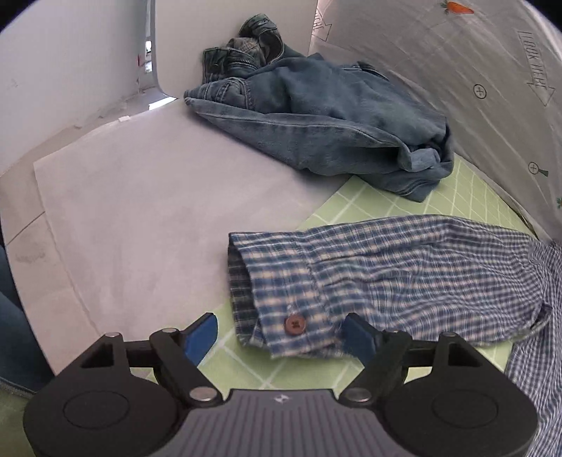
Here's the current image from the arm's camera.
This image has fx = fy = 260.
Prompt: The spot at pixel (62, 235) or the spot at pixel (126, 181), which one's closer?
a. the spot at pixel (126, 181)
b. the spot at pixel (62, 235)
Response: b

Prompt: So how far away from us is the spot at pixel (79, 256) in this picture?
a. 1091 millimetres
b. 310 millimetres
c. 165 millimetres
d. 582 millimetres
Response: c

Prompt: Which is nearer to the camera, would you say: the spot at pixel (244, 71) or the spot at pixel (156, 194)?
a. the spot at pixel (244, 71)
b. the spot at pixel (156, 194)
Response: b

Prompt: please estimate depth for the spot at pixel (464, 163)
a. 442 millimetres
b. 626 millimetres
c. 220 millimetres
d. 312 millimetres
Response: a

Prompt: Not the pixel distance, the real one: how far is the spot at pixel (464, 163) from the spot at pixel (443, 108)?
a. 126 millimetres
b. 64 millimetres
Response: a

